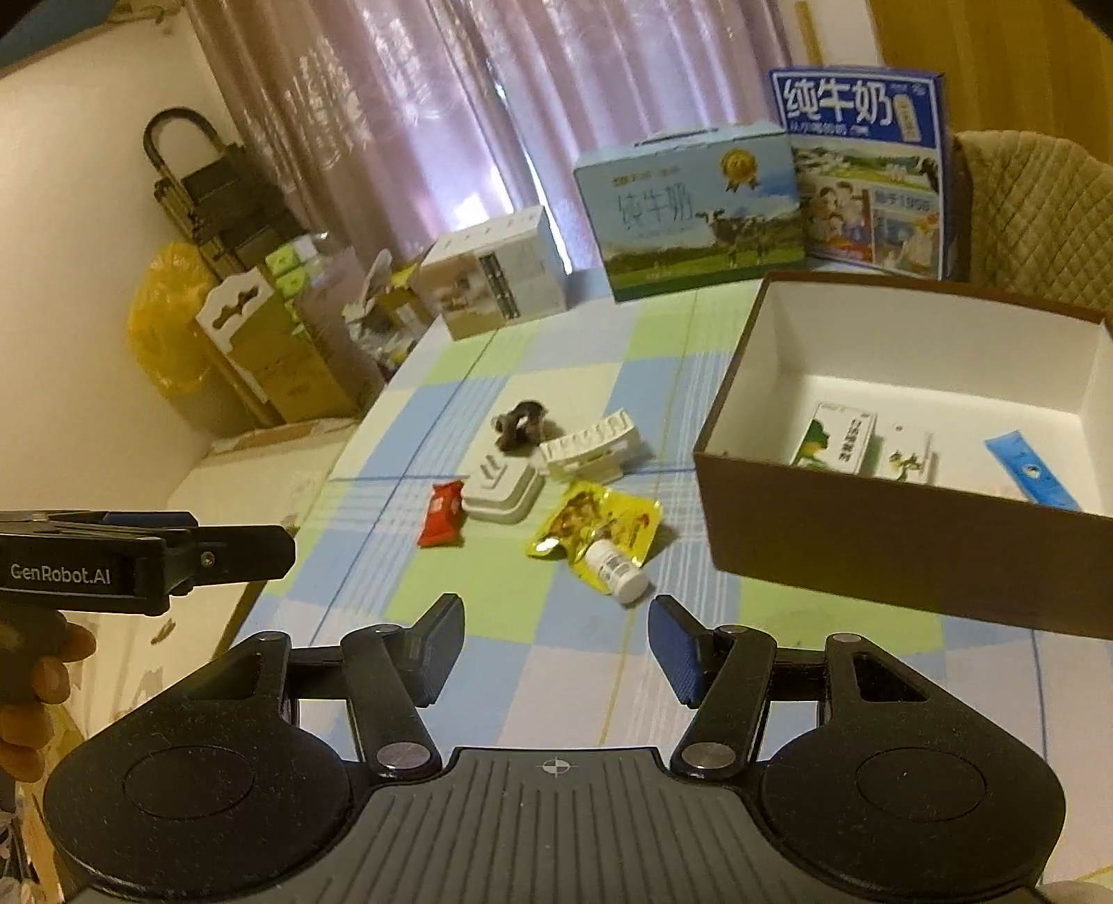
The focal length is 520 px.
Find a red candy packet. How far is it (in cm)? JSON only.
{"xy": [440, 515], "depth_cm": 47.9}
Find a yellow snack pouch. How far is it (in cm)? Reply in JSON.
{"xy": [600, 526], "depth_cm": 41.2}
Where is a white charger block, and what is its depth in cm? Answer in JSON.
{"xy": [499, 491], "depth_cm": 47.3}
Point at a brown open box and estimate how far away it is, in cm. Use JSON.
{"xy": [898, 536], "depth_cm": 25.1}
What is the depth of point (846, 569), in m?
0.296
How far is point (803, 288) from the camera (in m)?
0.411
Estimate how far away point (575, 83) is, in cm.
120.8
